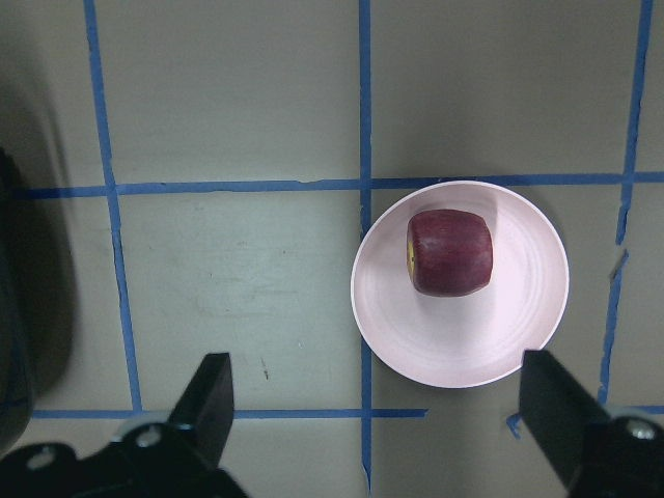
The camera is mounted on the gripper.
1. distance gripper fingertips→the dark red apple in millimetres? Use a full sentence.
The dark red apple is located 239 mm from the end effector's fingertips.
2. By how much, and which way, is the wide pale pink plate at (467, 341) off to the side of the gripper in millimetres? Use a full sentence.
Lining my fingers up with the wide pale pink plate takes a sideways move of 107 mm to the right.
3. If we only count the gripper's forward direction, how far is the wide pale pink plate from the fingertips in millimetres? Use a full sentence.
Measured along the approach axis, the fingertips are short of the wide pale pink plate by 306 mm.
